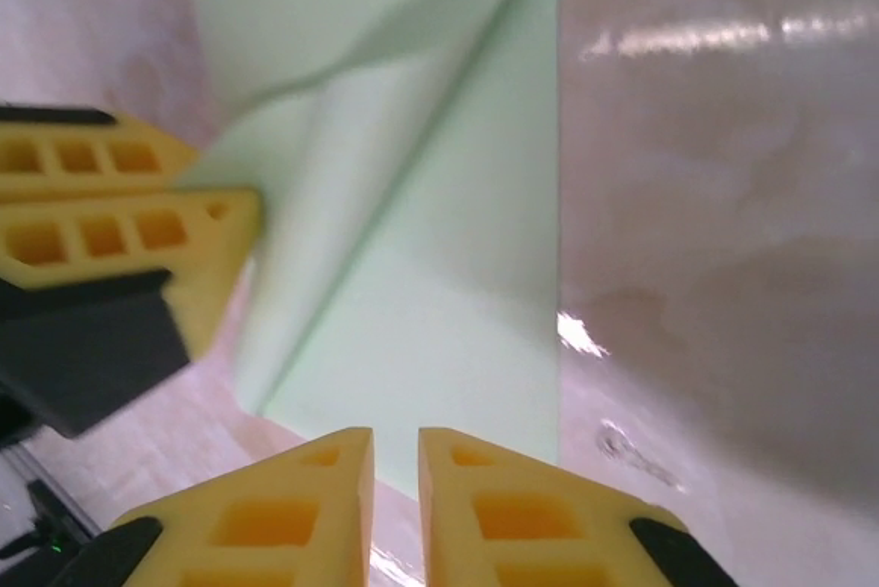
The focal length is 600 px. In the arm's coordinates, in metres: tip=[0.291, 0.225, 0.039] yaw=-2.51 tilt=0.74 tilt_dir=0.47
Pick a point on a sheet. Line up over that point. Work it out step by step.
Sheet: at (440, 298)
Going straight down, the gripper lands at: (502, 373)
Gap right in the picture ≈ -0.015 m
Gap up in the picture ≈ 0.011 m
Picture right, in the arm's axes = (cos(yaw), sin(yaw)) = (cos(-2.51), sin(-2.51)) = (-0.807, -0.590)
Picture up, in the arm's axes = (-sin(yaw), cos(yaw)) = (0.590, -0.807)
Move = gap right × picture right + gap up × picture up = -0.015 × (-0.807, -0.590) + 0.011 × (0.590, -0.807) = (0.019, 0.000) m
Goal = tip + move = (0.291, 0.225) + (0.019, 0.000) = (0.310, 0.225) m
Distance to move = √(0.019² + 0.000²) = 0.019 m
Lined up before the move (within 0.02 m)? 0.019 < 0.02, so yes
